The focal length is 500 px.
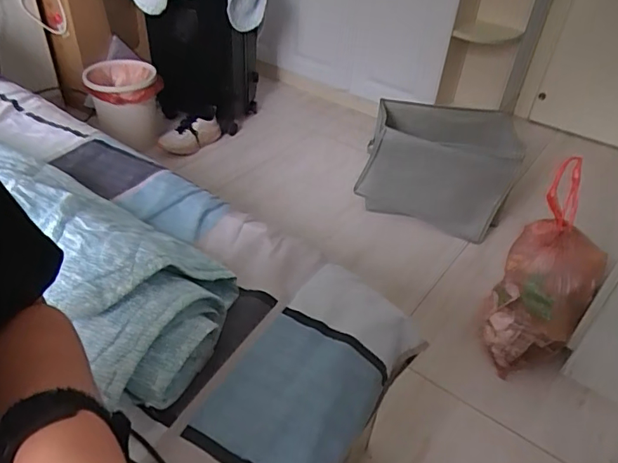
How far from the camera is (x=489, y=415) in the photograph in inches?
43.64

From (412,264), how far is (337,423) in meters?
0.91

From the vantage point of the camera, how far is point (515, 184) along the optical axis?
5.983ft

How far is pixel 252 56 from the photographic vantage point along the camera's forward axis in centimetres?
204.0

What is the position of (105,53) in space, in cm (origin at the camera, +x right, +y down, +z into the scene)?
(-80.8, -70.7, 197.3)

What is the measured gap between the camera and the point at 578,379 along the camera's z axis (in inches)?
47.70

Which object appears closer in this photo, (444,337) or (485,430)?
(485,430)

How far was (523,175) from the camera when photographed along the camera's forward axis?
6.078ft

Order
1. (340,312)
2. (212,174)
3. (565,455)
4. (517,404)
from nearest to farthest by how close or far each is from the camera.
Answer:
(340,312) → (565,455) → (517,404) → (212,174)

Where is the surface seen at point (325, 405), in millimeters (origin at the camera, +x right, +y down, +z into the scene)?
(19, 203, 580)

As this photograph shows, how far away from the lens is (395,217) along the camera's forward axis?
164.5cm

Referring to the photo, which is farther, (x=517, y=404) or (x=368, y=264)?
(x=368, y=264)

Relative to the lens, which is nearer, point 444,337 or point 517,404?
point 517,404

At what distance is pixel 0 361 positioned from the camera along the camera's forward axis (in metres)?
0.29

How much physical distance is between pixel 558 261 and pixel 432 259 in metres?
0.37

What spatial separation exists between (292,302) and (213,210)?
25.8 centimetres

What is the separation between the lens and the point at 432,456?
1035 millimetres

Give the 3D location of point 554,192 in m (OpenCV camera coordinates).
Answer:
(0.523, -0.083, 1.060)

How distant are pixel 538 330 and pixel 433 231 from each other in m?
0.51

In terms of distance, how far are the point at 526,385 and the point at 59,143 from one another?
1.19 meters

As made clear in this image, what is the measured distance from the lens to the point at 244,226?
2.723 feet

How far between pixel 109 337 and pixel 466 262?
121.3cm

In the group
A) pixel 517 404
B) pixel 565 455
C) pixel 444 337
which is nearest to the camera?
pixel 565 455
